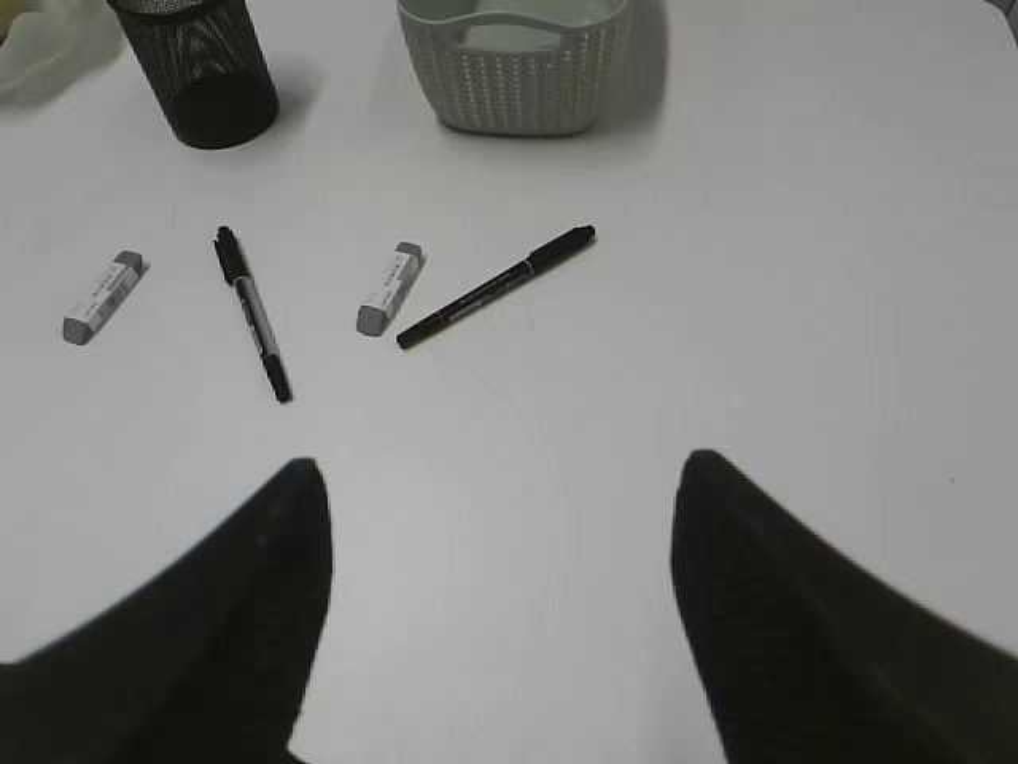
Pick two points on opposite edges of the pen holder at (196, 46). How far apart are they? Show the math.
Physical size ≈ 7.5 cm
Edge pixels: (151, 84), (255, 32)
Size in pixels = √((255 − 151)² + (84 − 32)²) = 116 px
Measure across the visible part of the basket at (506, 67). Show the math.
Physical size ≈ 12.8 cm
Edge pixels: (415, 67), (617, 67)
Size in pixels = 617 − 415 = 202 px
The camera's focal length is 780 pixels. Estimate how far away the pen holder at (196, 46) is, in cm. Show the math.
Depth = focal length × physical size ÷ size in pixels = 780 × 7.5 ÷ 116 = 50.4 cm
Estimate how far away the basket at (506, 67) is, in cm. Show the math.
Depth = focal length × physical size ÷ size in pixels = 780 × 12.8 ÷ 202 = 49.4 cm
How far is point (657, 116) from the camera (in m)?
0.535
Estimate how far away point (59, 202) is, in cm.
51.8
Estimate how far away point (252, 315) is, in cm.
43.9
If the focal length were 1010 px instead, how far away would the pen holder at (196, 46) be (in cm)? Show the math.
Depth = focal length × physical size ÷ size in pixels = 1010 × 7.5 ÷ 116 = 65.3 cm
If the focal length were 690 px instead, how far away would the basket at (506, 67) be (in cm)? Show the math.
Depth = focal length × physical size ÷ size in pixels = 690 × 12.8 ÷ 202 = 43.7 cm
